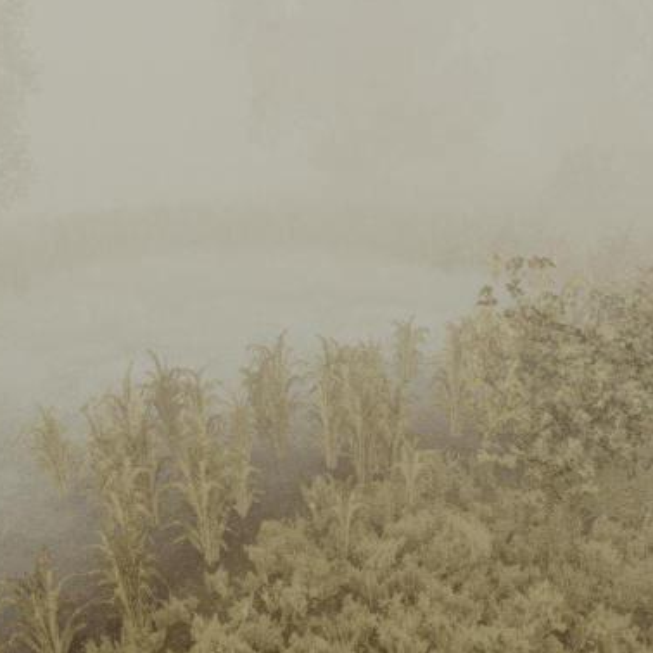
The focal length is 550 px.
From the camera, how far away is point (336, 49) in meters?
31.3

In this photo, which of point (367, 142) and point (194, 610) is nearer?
point (194, 610)

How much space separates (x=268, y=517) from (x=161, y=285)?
13723 mm

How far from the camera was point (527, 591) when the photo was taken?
20.0 ft

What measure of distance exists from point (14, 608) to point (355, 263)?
1753 cm

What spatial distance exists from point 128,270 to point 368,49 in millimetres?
19491

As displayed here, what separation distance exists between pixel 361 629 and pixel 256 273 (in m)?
16.3

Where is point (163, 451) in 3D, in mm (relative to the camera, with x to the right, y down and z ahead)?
(-2917, 2214, 9369)

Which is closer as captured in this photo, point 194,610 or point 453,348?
point 194,610

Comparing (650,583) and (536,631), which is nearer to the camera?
(536,631)

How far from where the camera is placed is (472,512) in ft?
25.6

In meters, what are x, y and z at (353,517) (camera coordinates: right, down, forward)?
(0.29, 2.35, 6.78)

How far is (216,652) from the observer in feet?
17.9

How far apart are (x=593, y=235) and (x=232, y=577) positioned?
2091 cm

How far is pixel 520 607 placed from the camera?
5944 millimetres

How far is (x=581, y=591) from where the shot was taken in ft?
19.9

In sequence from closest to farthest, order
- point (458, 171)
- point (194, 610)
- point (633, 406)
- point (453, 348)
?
1. point (194, 610)
2. point (633, 406)
3. point (453, 348)
4. point (458, 171)

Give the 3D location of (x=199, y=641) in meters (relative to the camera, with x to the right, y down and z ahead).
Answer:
(-1.31, 3.22, 5.37)

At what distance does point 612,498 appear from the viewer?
27.0 feet

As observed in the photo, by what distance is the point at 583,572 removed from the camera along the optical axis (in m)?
6.28

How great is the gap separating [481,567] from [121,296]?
50.8 ft

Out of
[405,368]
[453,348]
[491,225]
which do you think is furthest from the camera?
[491,225]

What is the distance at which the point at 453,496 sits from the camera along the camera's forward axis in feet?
27.2
